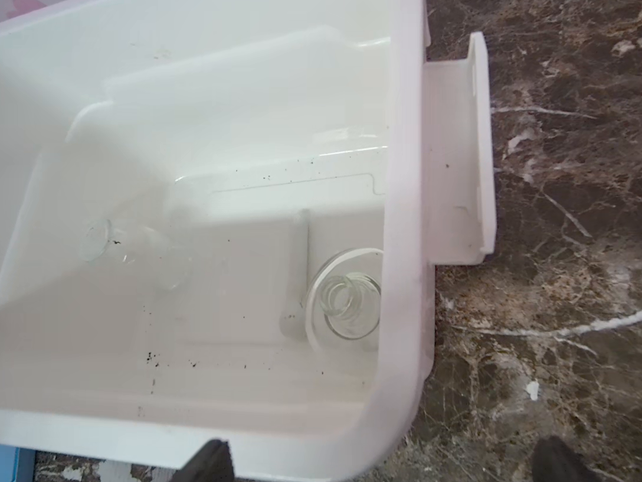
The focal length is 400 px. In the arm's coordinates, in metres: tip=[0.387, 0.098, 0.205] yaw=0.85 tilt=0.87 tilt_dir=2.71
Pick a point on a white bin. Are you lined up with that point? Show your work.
White bin: pixel (223, 101)
Spot straight below the gripper: (399, 449)
Gap right in the image ≈ -0.158 m
Gap up in the image ≈ 0.211 m
Image right, in the arm's axes = (cos(yaw), sin(yaw)) = (cos(0.85), sin(0.85)) = (0.660, 0.751)
Image up, in the arm's axes = (-sin(yaw), cos(yaw)) = (-0.751, 0.660)
Move = gap right * image right + gap up * image up = -0.158 * (0.660, 0.751) + 0.211 * (-0.751, 0.660) = (-0.263, 0.021) m
Goal = tip + move = (0.387, 0.098) + (-0.263, 0.021) = (0.124, 0.119) m
Length of the move = sqrt((-0.263)^2 + 0.021^2) = 0.264 m
Lined up (within 0.02 m)? 0.264 >= 0.02, so no
